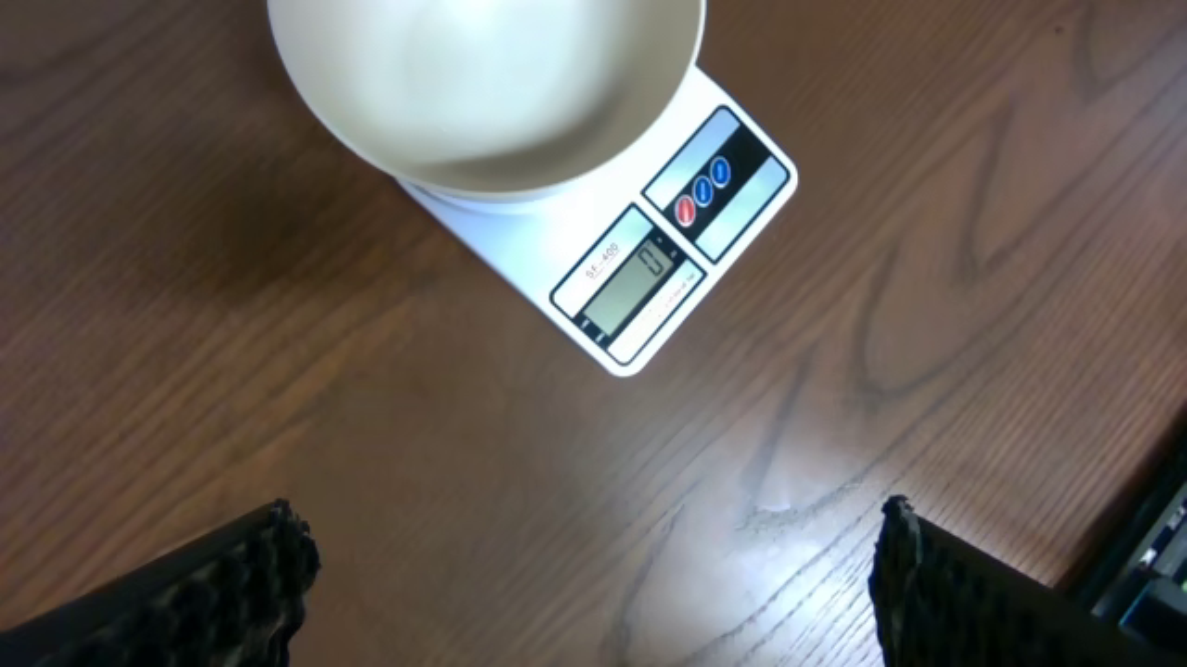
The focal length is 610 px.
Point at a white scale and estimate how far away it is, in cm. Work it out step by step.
Location: (616, 251)
Opposite edges: (515, 286), (704, 74)
Apparent size = √((704 - 515)² + (286 - 74)²) = 284 px
Physical size ≈ 15.1 cm
Distance = focal length · physical size / apparent size = 610 · 15.1 / 284 = 32.4 cm
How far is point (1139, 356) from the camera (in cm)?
35.5
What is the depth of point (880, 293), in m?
0.343
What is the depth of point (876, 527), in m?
0.336
